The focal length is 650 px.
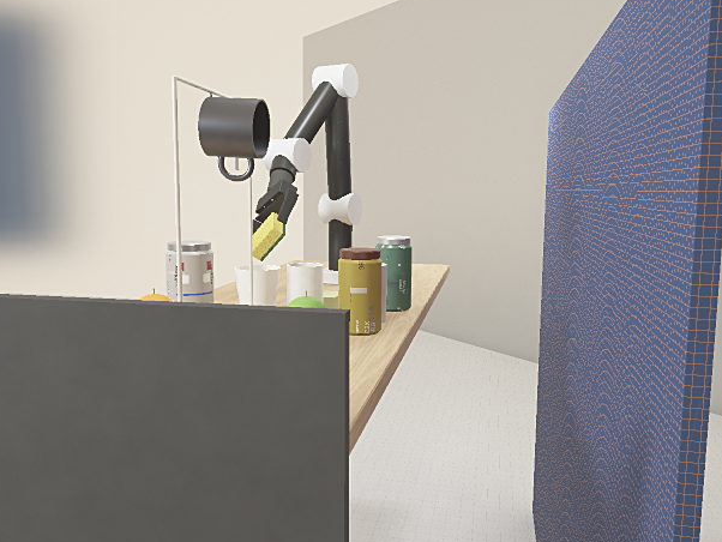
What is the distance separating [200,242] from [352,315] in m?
0.339

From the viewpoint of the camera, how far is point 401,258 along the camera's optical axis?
50.83 inches

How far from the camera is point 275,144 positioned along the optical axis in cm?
153.3

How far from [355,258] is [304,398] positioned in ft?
1.617

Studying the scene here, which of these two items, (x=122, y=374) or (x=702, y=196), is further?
(x=122, y=374)

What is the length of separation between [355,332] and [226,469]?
1.581 feet

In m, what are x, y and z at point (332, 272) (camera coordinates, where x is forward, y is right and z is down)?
(1.659, -0.073, 0.004)

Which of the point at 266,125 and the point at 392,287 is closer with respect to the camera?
the point at 266,125

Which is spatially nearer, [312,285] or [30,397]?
[30,397]

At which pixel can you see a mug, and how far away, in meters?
(304,281), 1.241 meters

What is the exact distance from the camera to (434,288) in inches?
64.01

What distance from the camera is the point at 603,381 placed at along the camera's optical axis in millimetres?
907

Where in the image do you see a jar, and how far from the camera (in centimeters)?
[397,271], 129.2 centimeters

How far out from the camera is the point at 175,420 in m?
0.632

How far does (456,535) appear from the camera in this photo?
2026 millimetres

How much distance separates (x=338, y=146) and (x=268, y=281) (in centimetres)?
52.3

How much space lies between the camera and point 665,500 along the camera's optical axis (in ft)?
1.902

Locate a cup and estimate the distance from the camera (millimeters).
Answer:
[260, 284], 1234 millimeters

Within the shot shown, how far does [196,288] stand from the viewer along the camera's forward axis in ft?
3.931

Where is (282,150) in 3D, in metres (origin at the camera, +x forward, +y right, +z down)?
(1.516, -0.185, -0.283)
